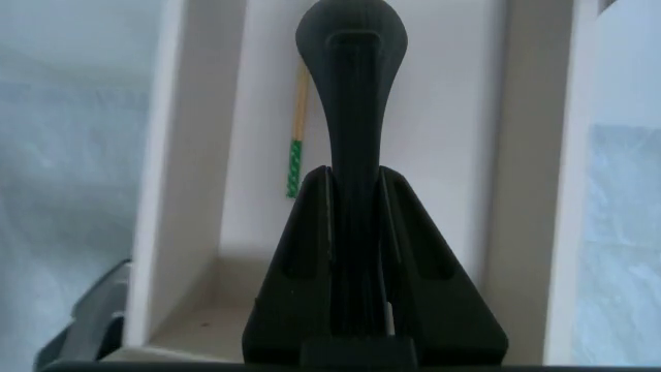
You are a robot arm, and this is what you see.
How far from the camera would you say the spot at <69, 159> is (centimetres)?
82.4
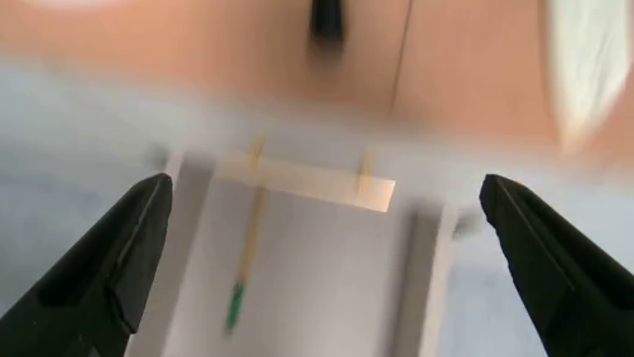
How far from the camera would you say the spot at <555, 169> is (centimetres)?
21.7
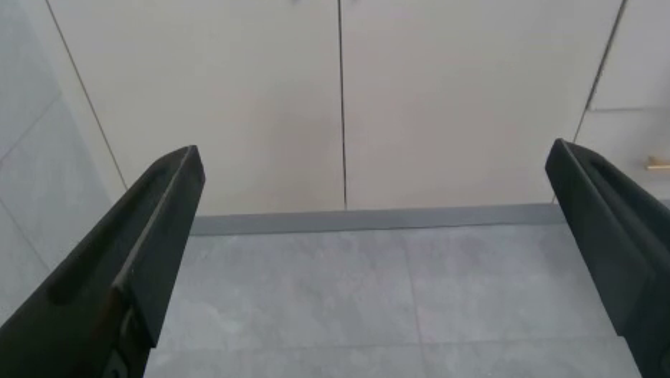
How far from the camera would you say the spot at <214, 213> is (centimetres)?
85.3
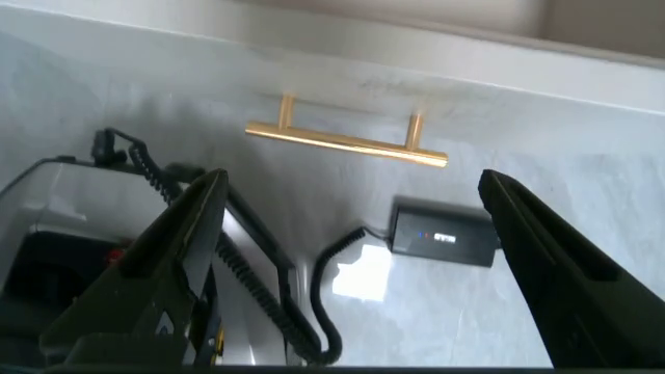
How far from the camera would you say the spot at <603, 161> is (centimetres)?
65.6
